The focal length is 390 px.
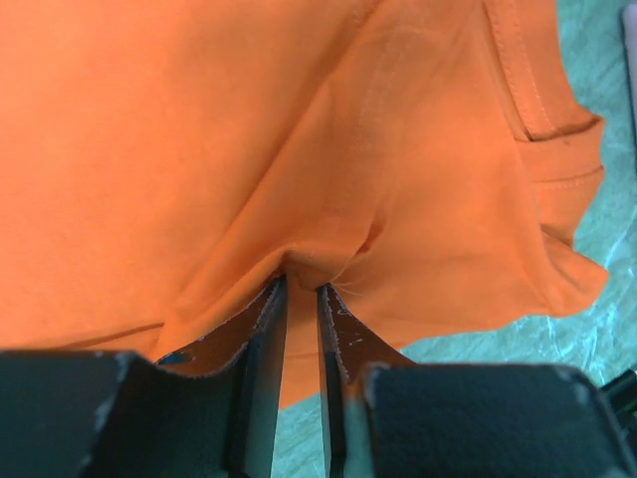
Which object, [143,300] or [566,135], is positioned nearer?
[143,300]

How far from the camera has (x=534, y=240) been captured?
0.550 ft

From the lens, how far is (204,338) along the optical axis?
0.09m

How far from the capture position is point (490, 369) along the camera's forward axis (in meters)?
0.03

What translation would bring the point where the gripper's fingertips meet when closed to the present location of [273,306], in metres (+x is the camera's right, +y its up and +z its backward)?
(-0.007, -0.001, 0.036)

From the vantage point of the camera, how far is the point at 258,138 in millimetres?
137

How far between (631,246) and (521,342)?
0.09 m

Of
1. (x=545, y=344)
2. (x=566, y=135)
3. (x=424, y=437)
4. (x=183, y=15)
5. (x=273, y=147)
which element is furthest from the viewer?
(x=545, y=344)

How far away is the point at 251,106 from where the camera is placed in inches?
5.19

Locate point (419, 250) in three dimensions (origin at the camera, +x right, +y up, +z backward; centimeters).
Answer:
(4.4, -0.4, -16.8)

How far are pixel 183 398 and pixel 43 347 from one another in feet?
0.41

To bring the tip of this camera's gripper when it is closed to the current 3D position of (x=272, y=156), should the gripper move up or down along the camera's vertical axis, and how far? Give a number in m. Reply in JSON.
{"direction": "up", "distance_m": 0.048}

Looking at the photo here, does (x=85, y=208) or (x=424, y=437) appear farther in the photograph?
(x=85, y=208)

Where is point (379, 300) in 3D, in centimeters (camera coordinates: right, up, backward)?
(2.7, -2.5, -16.7)

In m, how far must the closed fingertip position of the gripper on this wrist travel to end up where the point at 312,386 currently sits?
0.06

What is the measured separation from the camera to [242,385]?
64 millimetres

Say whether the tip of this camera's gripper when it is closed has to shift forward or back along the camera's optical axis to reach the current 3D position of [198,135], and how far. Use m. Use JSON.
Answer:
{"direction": "back", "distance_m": 0.020}

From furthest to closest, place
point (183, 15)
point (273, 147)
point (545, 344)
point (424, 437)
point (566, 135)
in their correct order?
point (545, 344) → point (566, 135) → point (273, 147) → point (183, 15) → point (424, 437)

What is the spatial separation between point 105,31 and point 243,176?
59mm

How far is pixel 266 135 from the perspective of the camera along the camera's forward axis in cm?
13.7

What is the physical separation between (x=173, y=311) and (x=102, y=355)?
11.8 cm

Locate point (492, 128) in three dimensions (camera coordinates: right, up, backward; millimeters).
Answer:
(73, 47, -162)

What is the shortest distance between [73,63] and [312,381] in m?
0.15

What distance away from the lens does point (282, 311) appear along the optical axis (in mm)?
122

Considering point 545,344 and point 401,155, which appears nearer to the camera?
point 401,155

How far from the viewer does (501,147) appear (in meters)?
0.17
